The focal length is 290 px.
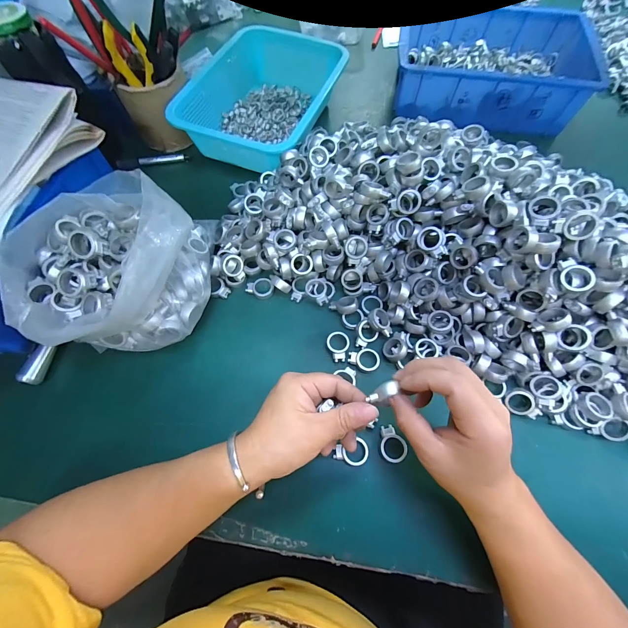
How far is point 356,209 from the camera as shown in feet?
1.11

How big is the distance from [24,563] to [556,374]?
1.518 feet

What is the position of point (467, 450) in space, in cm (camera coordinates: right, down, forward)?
(10.4, 9.2, 19.9)

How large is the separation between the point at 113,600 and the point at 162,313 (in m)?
0.23

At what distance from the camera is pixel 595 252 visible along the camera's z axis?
0.27 meters

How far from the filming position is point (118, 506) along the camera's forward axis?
8.78 inches

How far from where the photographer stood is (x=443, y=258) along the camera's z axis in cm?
32.5

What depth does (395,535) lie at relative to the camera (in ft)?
0.88

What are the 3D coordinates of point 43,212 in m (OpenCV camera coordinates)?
(-0.257, -0.096, 0.280)

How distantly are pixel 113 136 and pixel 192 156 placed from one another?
0.11m

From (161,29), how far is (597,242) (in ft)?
1.78

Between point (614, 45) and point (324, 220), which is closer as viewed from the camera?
point (324, 220)

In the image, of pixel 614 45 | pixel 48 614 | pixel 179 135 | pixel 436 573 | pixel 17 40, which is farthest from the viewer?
pixel 614 45

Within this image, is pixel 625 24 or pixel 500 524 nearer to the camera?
pixel 500 524

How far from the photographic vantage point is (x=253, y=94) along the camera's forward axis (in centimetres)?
51.3

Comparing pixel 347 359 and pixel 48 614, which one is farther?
pixel 347 359

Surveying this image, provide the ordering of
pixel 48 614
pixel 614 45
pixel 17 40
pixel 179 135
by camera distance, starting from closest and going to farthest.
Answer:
pixel 48 614 → pixel 17 40 → pixel 179 135 → pixel 614 45

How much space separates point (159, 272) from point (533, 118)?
59.7 cm

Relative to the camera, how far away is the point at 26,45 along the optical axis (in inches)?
12.40

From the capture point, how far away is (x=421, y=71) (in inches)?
17.10

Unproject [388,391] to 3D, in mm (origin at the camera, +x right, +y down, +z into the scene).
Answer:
(59, 62, 235)

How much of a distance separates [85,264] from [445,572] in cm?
42.7

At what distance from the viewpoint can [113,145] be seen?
1.432 feet
